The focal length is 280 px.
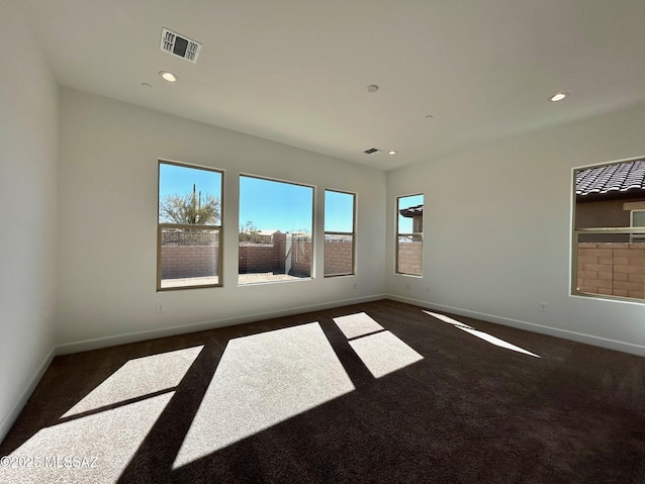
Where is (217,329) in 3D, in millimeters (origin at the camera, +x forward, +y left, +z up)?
(3969, 1484, -1247)

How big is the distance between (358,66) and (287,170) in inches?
94.8

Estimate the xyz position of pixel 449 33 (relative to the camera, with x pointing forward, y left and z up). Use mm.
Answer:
(2171, -986, 1619)

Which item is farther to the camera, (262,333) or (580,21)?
(262,333)

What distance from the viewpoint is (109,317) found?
330cm

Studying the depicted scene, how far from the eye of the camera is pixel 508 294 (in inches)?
170

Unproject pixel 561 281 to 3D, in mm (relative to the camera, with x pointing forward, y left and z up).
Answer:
(3798, -3246, -535)

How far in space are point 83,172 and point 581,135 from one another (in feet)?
20.0

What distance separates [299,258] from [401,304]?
232cm

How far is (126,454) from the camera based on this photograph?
165 cm

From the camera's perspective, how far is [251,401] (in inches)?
87.1

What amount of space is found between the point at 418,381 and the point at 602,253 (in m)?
3.11

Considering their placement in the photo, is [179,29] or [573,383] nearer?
[179,29]

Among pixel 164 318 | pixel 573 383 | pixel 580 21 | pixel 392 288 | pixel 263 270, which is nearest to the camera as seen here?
pixel 580 21

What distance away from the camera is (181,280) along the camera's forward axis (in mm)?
3804

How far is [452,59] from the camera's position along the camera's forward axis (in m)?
2.46

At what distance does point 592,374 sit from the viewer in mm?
2760

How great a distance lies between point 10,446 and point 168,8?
9.87ft

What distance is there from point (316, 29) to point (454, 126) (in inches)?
101

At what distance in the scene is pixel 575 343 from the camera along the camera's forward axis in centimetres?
360

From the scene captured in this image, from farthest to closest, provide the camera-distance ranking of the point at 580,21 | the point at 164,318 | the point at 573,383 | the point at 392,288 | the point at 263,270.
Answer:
the point at 392,288, the point at 263,270, the point at 164,318, the point at 573,383, the point at 580,21

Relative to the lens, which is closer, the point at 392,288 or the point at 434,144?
the point at 434,144

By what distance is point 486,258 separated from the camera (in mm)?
4590
